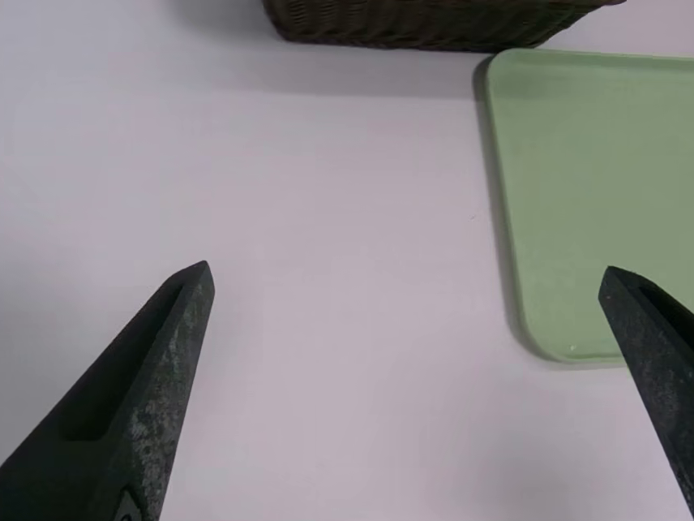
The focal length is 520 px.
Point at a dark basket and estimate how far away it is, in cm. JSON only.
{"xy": [437, 25], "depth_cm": 40.3}
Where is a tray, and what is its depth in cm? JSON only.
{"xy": [693, 169], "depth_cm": 43.4}
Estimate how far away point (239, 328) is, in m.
0.347
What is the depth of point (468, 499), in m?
0.332
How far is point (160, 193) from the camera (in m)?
0.369
